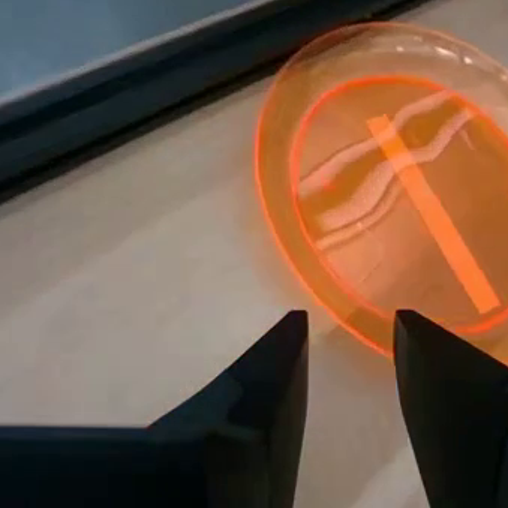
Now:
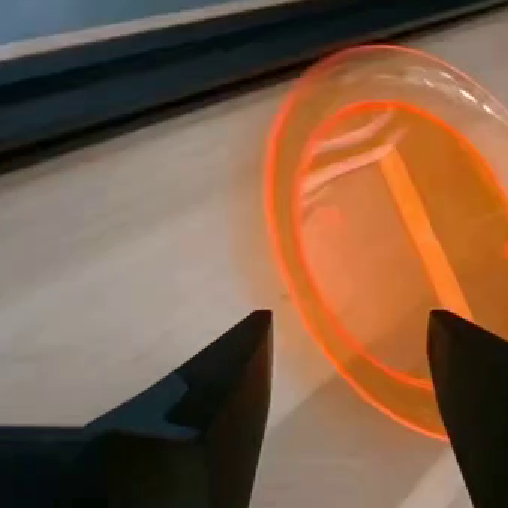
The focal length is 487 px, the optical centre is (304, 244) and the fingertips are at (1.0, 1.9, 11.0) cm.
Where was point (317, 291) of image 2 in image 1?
[315, 256]
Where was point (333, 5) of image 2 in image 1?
out of view
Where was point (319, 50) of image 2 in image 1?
[304, 38]
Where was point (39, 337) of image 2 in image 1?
[79, 311]
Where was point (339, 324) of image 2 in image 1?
[339, 281]
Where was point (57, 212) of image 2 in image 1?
[85, 210]
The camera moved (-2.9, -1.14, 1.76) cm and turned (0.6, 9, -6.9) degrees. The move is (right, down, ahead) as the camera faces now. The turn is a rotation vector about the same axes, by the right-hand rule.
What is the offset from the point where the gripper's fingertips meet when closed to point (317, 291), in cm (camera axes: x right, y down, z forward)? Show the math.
Match in image 1: (315, 256)
Lens distortion: small
Corrected for the turn = (315, 256) rotated by (-0.6, -9, 6.9) degrees = (236, 258)
Shift in x = 236 − 317 = -81 px
Pixels from centre = 236 − 304 = -68 px
Depth = (focal length × move right − pixels from centre × move ahead) ÷ shift = (487 × (-2.9) − (-68) × 1.76) ÷ (-81) = (-1412.3 − (-119.68)) ÷ (-81) = -1292.62 ÷ (-81) = 16.0 cm
Right of the camera = (x − centre x) × depth ÷ focal length = (317 − 304) × 16.0 ÷ 487 = 0.4 cm
Down from the camera = (y − centre y) × depth ÷ focal length = (291 − 244) × 16.0 ÷ 487 = 1.5 cm
Offset = (right, down, depth) − fingertips = (0.4, 1.5, 16.0) − (1.0, 1.9, 11.0) = (-0.6, -0.4, 5.0) cm
If I closed now, would that point be between the fingertips? no
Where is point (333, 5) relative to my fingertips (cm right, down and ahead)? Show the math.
Match in image 1: out of view, so can't triangulate
Depth ≈ 18.9 cm
Right of the camera = (x − centre x) × depth ÷ focal length = (333 − 304) × 18.9 ÷ 487 = 1.1 cm
Down from the camera = (y − centre y) × depth ÷ focal length = (5 − 244) × 18.9 ÷ 487 = -9.3 cm
Offset = (right, down, depth) − fingertips = (1.1, -9.3, 18.9) − (1.0, 1.9, 11.0) = (0.1, -11.2, 7.9) cm
If I closed now, would that point be between the fingertips? no
